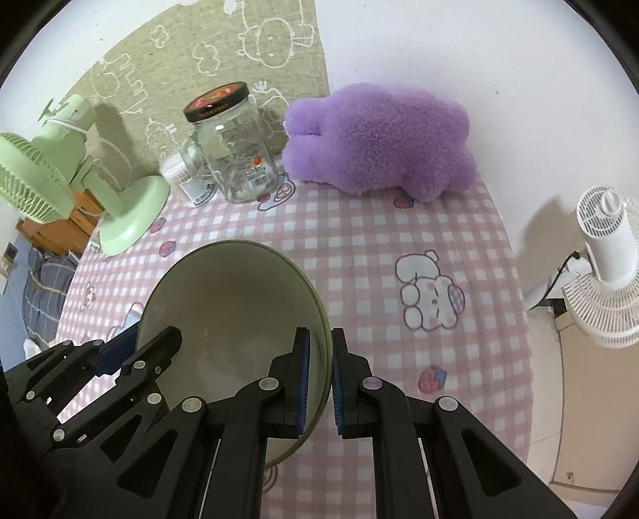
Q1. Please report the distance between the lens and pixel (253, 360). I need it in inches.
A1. 6.1 inches.

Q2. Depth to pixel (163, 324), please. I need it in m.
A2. 0.136 meters.

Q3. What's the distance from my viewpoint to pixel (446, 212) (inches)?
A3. 9.6 inches.

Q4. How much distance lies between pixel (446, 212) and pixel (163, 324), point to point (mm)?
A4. 286 millimeters.

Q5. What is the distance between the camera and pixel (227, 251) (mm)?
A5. 140 millimeters.

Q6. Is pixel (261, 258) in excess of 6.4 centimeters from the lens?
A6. Yes.

